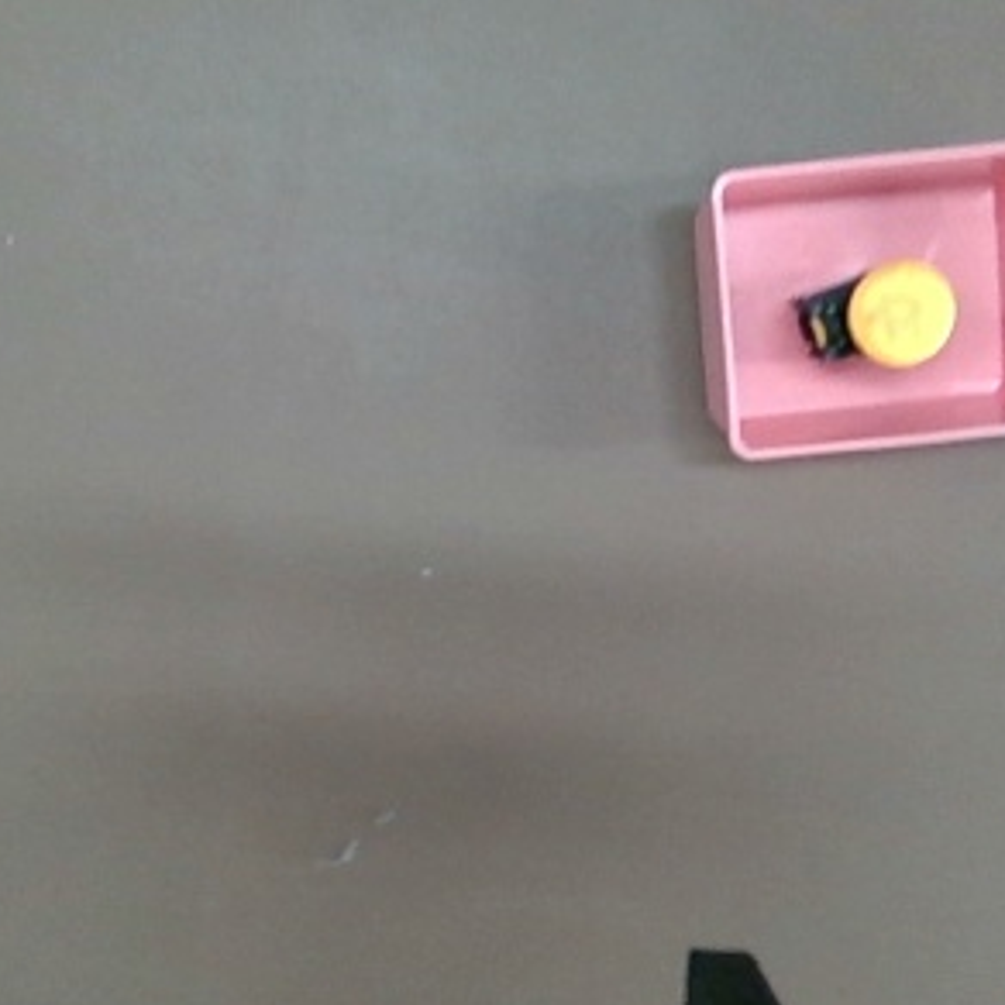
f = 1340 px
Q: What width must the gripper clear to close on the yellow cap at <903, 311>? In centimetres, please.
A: 3.9
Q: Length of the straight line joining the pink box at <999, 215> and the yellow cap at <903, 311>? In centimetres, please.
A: 11.0
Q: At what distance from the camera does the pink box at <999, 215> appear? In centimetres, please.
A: 56.1
